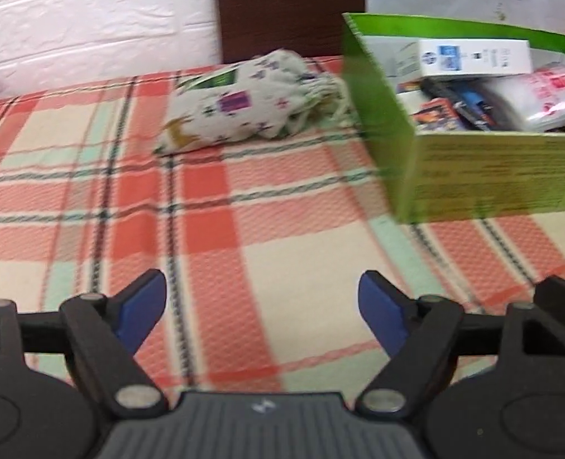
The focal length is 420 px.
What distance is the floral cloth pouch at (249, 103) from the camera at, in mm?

278 mm.

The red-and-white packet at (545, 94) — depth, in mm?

278 mm.

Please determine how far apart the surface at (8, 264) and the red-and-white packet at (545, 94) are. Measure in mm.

412 mm.

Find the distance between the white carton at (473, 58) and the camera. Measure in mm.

297 mm.

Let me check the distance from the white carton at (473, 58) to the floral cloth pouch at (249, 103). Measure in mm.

190 mm.

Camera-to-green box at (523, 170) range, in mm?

220 mm.

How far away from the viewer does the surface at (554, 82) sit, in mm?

281 mm.

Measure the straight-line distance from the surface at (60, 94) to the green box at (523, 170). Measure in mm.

429 mm.

